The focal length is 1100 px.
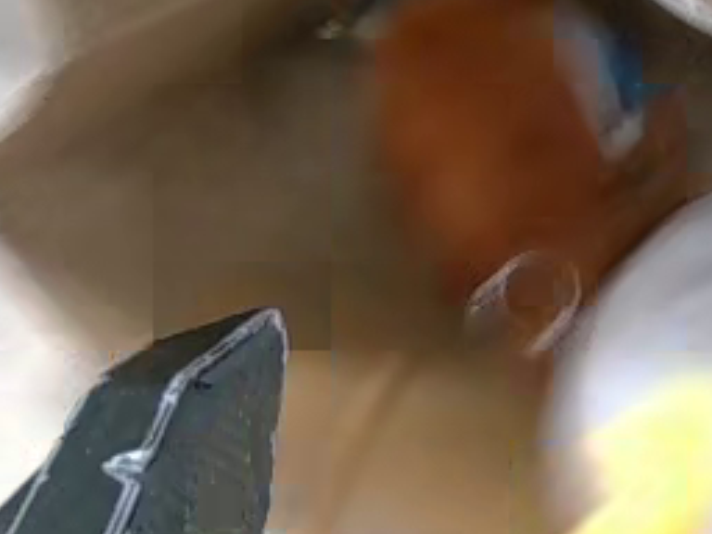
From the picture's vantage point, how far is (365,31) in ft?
0.794

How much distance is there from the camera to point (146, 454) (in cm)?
7.2

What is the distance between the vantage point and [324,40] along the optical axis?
0.787ft

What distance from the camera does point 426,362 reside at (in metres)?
0.204

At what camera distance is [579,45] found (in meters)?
0.200

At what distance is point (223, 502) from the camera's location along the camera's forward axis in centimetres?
8.6

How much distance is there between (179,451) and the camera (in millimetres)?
77

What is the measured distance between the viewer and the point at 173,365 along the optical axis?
0.083m
